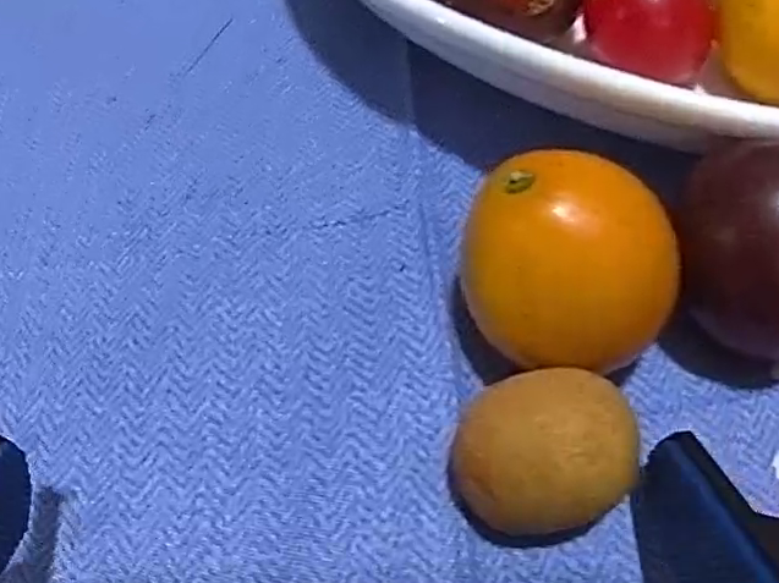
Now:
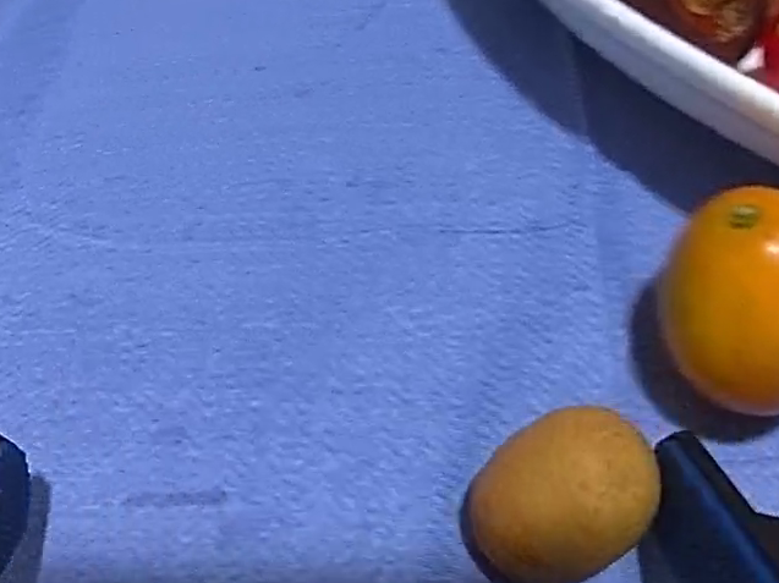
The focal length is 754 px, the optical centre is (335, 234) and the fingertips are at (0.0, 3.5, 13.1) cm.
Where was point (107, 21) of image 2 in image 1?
out of view
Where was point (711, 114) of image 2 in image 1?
[521, 87]
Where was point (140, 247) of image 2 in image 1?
[3, 276]
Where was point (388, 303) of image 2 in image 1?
[217, 304]
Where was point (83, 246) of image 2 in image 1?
out of view
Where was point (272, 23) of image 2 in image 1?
[127, 55]
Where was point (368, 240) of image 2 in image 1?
[200, 248]
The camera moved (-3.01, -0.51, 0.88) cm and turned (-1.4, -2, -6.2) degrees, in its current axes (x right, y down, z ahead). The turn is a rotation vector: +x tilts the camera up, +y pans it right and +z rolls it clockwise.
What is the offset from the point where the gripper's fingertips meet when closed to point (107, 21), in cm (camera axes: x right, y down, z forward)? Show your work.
In image 1: out of view, so can't triangulate
Estimated depth ≈ 21.2 cm
Right of the camera ≈ -6.8 cm
Down from the camera ≈ -6.4 cm
From the fingertips = (right, down, depth) - fingertips = (-6.8, -6.4, 21.2) - (0.0, 3.5, 13.1) = (-6.8, -9.9, 8.1) cm
Is that point where the fingertips would close? no
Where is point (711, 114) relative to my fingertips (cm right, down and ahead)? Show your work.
In image 1: (521, 87)
Lens distortion: too large to triangulate
Estimated depth ≈ 13.7 cm
Right of the camera ≈ 7.6 cm
Down from the camera ≈ -2.4 cm
From the fingertips = (right, down, depth) - fingertips = (7.6, -2.4, 13.7) - (0.0, 3.5, 13.1) = (7.6, -5.9, 0.6) cm
Is that point where the fingertips would close? no
